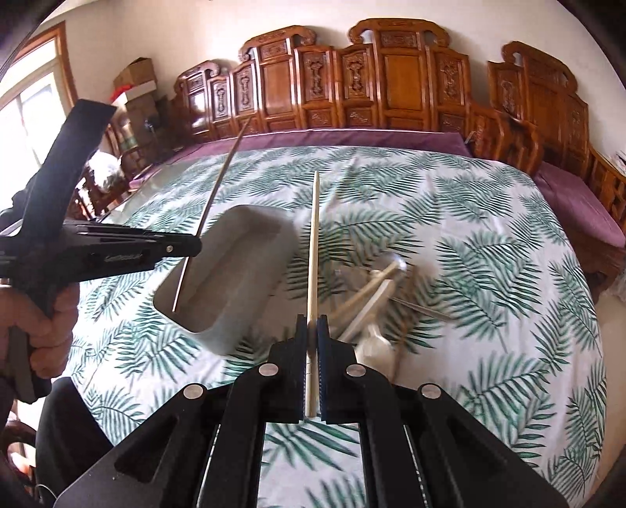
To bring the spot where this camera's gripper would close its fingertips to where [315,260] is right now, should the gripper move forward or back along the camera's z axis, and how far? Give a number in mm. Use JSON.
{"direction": "forward", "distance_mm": 33}

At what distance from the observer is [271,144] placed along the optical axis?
1.080m

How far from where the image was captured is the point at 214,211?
18.59 inches

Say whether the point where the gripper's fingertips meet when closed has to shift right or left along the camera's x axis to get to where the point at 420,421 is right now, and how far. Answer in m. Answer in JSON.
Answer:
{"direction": "right", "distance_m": 0.032}

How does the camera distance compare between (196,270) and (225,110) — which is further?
(225,110)

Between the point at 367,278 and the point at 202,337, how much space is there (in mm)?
199

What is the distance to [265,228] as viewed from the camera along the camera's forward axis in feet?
1.229

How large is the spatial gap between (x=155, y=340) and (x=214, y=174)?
0.525 meters

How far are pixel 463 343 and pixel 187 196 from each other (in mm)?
665

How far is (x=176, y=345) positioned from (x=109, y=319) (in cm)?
19.0

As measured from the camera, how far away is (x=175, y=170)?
2.580 ft

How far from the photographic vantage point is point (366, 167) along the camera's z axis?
1.633ft

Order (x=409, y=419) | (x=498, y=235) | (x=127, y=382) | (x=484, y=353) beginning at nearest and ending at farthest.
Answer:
1. (x=409, y=419)
2. (x=484, y=353)
3. (x=127, y=382)
4. (x=498, y=235)

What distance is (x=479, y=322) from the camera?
21.9 centimetres

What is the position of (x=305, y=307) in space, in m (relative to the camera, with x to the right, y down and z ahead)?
(-0.007, 0.051, 0.276)

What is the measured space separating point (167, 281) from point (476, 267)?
0.409 meters

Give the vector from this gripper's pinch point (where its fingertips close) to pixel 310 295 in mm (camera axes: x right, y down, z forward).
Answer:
(-2, -17, 16)

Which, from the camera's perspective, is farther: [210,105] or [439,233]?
[210,105]

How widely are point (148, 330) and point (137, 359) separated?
0.160 feet

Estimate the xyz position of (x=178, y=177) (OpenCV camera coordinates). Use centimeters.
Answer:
(-45.9, -29.9, 70.7)

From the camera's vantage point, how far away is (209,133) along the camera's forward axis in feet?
4.781

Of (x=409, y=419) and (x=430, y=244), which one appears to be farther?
(x=430, y=244)

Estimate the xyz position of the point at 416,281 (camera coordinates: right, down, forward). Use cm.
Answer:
(12.8, 2.2, 27.4)

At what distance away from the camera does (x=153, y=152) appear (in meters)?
1.399

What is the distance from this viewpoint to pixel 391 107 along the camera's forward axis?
0.969m

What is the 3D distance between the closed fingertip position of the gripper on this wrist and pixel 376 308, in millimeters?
132

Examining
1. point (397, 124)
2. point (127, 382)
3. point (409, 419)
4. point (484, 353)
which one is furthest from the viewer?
point (397, 124)
